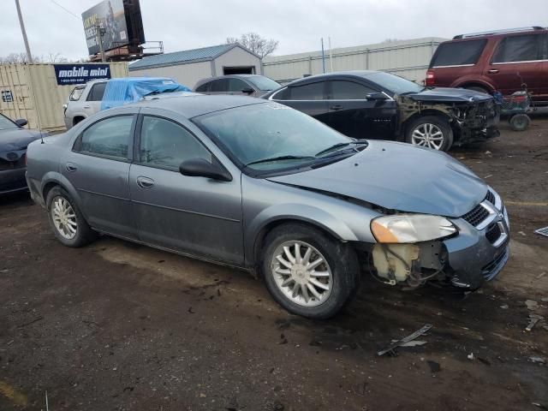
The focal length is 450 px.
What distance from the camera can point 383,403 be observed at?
8.08ft

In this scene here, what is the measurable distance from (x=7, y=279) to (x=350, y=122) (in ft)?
18.8

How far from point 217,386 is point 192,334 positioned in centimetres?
63

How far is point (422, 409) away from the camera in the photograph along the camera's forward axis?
240cm

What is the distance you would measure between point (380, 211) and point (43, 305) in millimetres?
2890

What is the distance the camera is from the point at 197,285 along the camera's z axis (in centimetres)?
397

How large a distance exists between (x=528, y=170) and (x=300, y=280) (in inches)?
211

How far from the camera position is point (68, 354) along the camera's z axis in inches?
122

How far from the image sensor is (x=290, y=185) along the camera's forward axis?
3.27 metres

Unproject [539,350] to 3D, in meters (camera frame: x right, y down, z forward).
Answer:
(1.64, 0.89, 2.79)

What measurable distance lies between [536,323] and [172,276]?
293cm

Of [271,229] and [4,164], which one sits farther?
[4,164]

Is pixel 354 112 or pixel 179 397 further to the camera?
pixel 354 112

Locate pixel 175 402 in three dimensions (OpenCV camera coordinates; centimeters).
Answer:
(-56, 111, 256)

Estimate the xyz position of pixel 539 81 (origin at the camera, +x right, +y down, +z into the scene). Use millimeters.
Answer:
(6189, -2880, 10570)

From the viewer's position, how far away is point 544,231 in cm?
457

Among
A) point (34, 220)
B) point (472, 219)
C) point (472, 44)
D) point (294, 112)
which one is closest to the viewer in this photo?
point (472, 219)

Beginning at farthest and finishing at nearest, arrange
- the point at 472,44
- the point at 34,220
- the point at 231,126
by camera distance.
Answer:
the point at 472,44 → the point at 34,220 → the point at 231,126

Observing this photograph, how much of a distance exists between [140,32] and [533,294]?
139 ft

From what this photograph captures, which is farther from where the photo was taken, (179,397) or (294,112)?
(294,112)

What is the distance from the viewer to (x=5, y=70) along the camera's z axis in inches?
717

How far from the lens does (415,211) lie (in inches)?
117

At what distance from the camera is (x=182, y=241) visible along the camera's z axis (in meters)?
3.88
